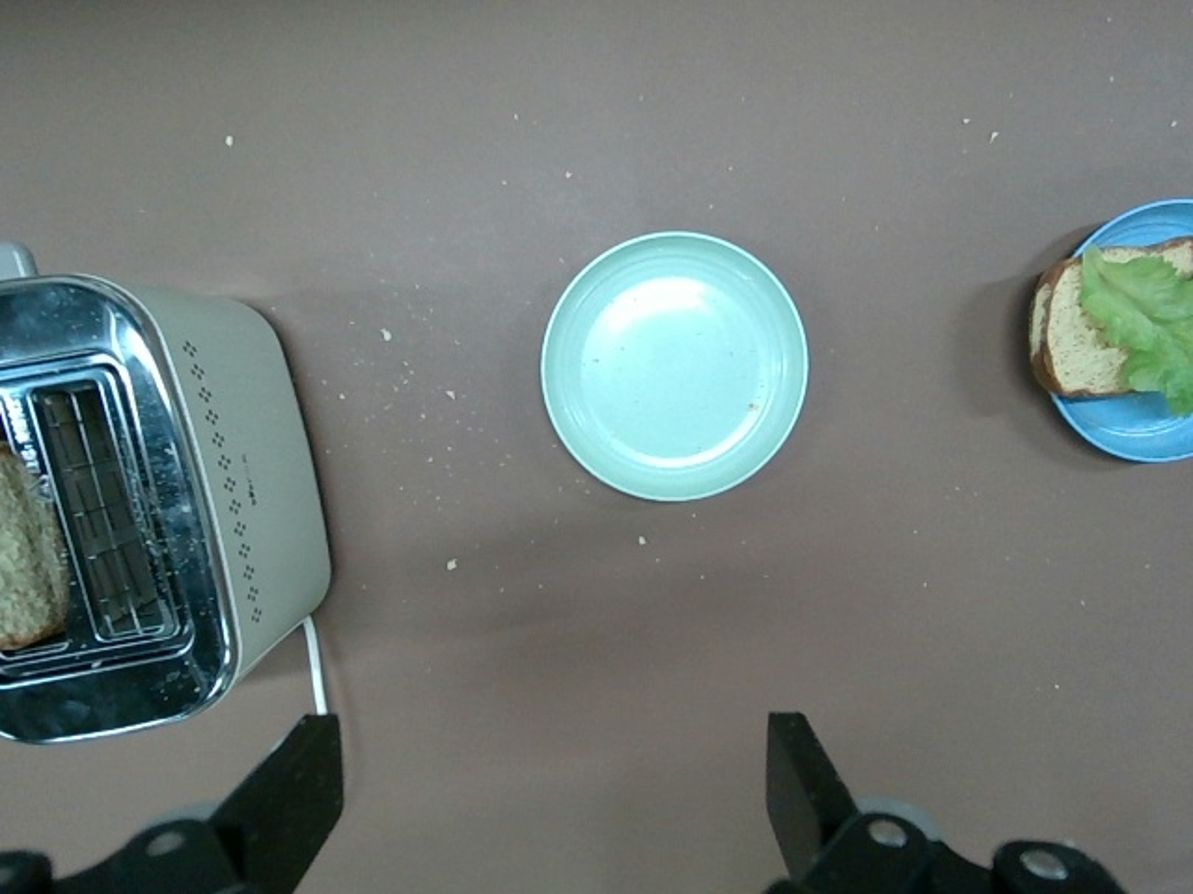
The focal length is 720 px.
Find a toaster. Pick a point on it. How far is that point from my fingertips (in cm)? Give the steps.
Where the fingertips would meet: at (557, 727), depth ≈ 16.4 cm
Toaster: at (151, 414), depth ≈ 37.2 cm
Forward = object depth - fingertip depth = 37.2 - 16.4 = 20.8 cm
Right of the fingertips ≈ -22.4 cm
Down from the fingertips ≈ -8.3 cm
Distance = sqrt(forward^2 + right^2 + down^2) = sqrt(20.8^2 + (-22.4)^2 + (-8.3)^2) = 31.7 cm
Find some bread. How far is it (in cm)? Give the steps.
Location: (34, 578)
Edge pixels: (34, 477), (34, 641)
Apparent span = 641 - 477 = 164 px
Actual span ≈ 8.8 cm
Distance = focal length * actual span / apparent span = 720 * 8.8 / 164 = 38.6 cm
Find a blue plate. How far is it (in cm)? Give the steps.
Location: (673, 345)
Edge pixels: (579, 461), (769, 272)
Apparent span = sqrt((769 - 579)^2 + (461 - 272)^2) = 268 px
Actual span ≈ 19.9 cm
Distance = focal length * actual span / apparent span = 720 * 19.9 / 268 = 53.5 cm
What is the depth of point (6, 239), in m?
0.531
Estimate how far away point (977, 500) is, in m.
0.587
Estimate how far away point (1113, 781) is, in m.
0.626
